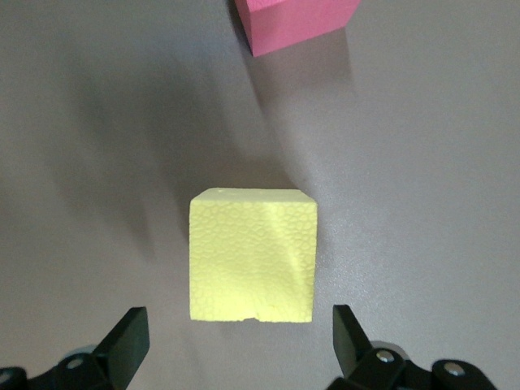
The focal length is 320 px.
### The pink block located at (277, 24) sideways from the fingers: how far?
right: 0.019 meters

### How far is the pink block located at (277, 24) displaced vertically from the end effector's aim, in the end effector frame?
up: 0.147 meters

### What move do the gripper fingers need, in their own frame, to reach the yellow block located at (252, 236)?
right: 0.006 meters, up: 0.044 meters and back: 0.015 meters

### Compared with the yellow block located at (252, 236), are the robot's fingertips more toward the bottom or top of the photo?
bottom

